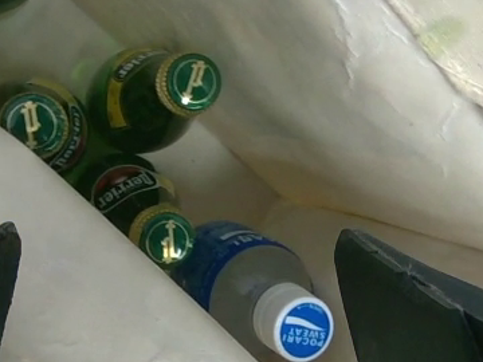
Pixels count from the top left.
**Relative to the canvas bag at 403,95, is steering to the left a move toward or away from it?**
away from

**After turning this image 90 degrees to the left, is the canvas bag at 403,95 in the top or bottom half?**
top

